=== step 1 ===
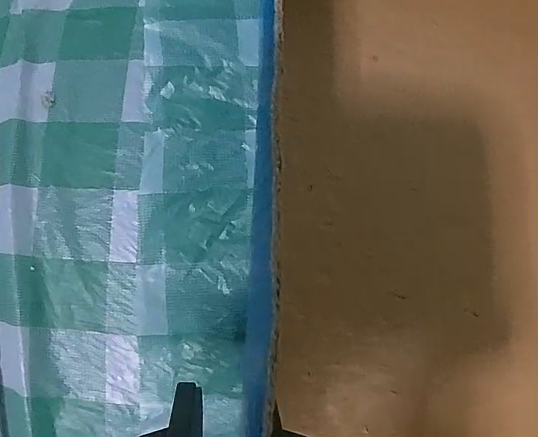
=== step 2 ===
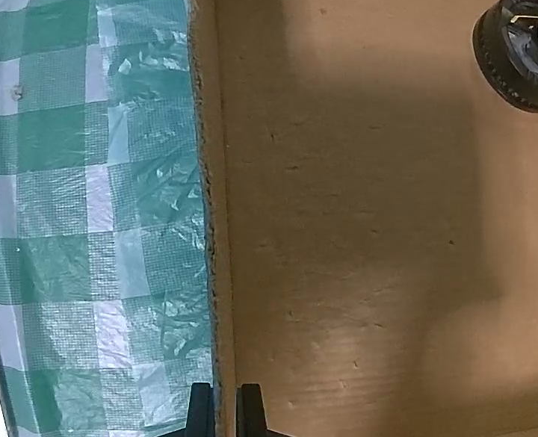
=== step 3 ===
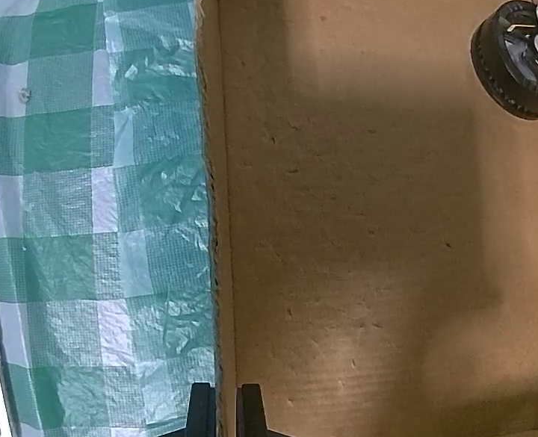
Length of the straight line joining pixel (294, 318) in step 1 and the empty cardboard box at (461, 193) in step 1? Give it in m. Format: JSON {"value_m": 0.092}
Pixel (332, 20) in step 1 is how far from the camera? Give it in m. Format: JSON {"value_m": 0.194}
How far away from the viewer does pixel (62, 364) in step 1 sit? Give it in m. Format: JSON {"value_m": 0.167}
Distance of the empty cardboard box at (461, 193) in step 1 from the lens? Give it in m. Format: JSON {"value_m": 0.190}
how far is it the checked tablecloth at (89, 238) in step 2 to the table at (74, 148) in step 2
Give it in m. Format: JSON {"value_m": 0.040}
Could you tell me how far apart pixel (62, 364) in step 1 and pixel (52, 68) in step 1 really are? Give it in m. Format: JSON {"value_m": 0.131}
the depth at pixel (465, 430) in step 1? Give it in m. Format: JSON {"value_m": 0.178}
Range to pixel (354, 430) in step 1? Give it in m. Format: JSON {"value_m": 0.173}
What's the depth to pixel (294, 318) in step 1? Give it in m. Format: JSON {"value_m": 0.177}
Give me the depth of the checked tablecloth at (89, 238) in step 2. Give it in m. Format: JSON {"value_m": 0.182}
